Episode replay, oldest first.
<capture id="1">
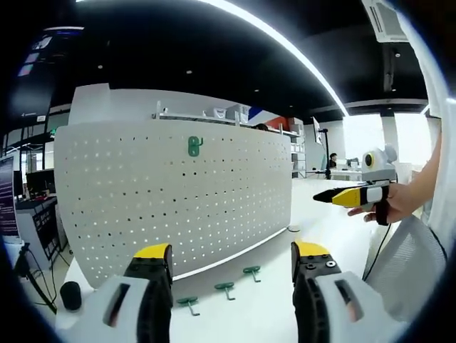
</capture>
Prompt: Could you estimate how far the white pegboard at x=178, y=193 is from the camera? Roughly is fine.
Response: approx. 30 centimetres

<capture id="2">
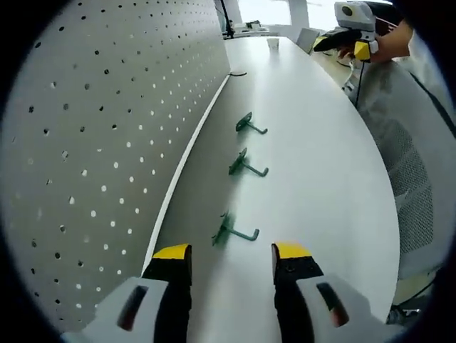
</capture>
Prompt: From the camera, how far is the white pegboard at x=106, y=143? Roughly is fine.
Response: approx. 10 centimetres

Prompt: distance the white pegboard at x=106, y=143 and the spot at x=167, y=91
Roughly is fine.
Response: approx. 11 centimetres

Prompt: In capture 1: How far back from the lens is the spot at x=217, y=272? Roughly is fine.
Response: approx. 33 centimetres

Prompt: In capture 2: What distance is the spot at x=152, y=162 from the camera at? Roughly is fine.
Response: approx. 17 centimetres

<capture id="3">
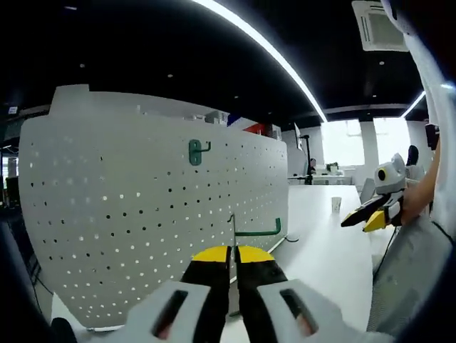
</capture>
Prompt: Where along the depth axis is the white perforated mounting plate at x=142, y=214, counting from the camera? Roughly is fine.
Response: approx. 19 centimetres

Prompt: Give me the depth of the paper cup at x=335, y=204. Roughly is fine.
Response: approx. 73 centimetres

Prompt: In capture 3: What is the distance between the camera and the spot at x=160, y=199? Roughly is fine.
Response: approx. 21 centimetres

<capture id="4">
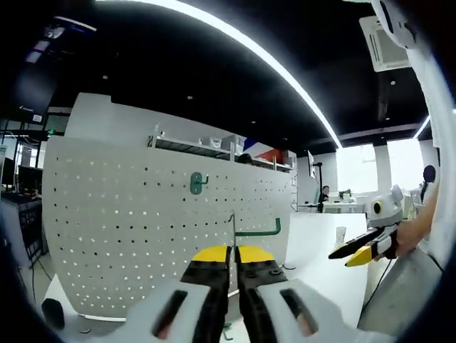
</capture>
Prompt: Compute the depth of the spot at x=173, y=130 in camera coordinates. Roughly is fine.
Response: approx. 278 centimetres

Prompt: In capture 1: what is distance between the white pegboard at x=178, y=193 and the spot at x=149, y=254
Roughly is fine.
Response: approx. 23 centimetres

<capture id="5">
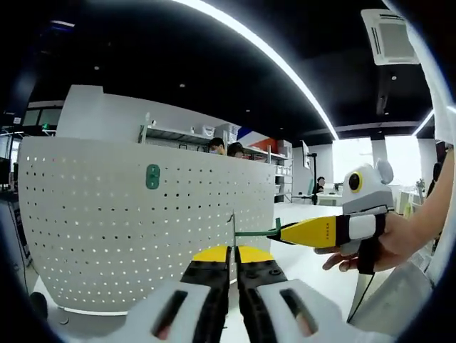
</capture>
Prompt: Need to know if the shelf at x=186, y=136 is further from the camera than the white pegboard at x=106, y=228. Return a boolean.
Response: true

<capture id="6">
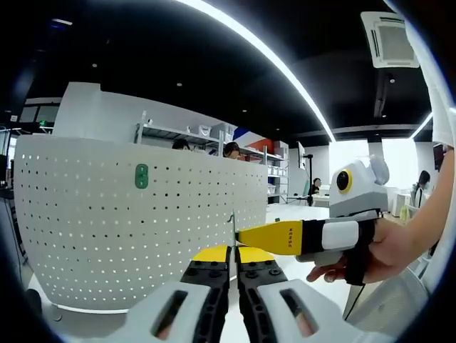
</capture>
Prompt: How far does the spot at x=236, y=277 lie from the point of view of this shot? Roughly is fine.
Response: approx. 40 centimetres

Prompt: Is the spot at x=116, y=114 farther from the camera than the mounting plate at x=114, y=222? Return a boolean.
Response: true

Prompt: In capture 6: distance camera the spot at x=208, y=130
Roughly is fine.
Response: approx. 284 centimetres

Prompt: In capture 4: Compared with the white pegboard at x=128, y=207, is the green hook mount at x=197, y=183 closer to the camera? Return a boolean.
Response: false

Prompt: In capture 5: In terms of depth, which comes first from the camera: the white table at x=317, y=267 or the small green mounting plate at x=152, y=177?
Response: the small green mounting plate

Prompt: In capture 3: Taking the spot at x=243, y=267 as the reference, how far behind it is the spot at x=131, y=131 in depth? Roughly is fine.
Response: approx. 10 centimetres

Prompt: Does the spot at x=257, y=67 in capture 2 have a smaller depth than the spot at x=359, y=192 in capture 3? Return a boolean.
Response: true

